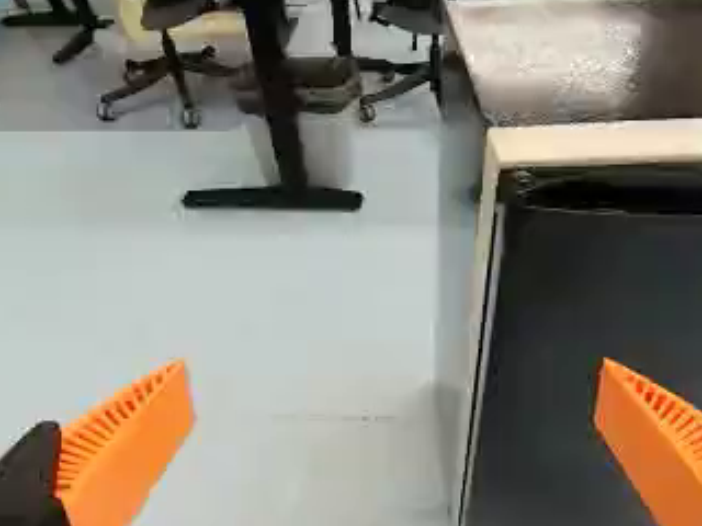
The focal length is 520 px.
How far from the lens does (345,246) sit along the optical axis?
59.92 inches

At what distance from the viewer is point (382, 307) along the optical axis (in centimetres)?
133.1

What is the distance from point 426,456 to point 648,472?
0.951m

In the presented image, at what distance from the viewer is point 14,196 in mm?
1884

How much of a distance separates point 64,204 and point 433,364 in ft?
4.458

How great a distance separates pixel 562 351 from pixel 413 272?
3.215 ft

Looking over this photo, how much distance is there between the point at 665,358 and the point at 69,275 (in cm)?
153.3

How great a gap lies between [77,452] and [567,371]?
16.27 inches

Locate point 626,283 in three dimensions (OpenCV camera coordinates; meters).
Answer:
(0.210, 0.016, 0.381)

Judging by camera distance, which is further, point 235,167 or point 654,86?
point 235,167

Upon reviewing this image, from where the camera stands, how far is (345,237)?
1551 mm

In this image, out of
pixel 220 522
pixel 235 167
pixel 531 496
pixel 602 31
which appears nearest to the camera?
pixel 602 31

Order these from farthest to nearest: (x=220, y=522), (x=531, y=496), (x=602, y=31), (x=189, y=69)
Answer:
(x=189, y=69), (x=220, y=522), (x=531, y=496), (x=602, y=31)

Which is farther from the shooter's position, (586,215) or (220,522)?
(220,522)

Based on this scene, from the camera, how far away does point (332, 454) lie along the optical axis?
3.470ft

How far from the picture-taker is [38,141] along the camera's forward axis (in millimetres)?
2175

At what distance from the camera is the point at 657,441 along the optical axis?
0.135 metres

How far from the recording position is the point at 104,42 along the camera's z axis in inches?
116.48

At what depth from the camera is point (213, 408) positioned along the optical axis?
1.168 meters

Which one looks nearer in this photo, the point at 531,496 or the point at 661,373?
the point at 661,373

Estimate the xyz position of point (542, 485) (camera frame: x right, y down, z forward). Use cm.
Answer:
(22.8, 26.3, 60.2)

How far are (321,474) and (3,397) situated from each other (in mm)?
763

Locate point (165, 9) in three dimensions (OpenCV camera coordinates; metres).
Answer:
(-0.659, -0.912, 1.929)
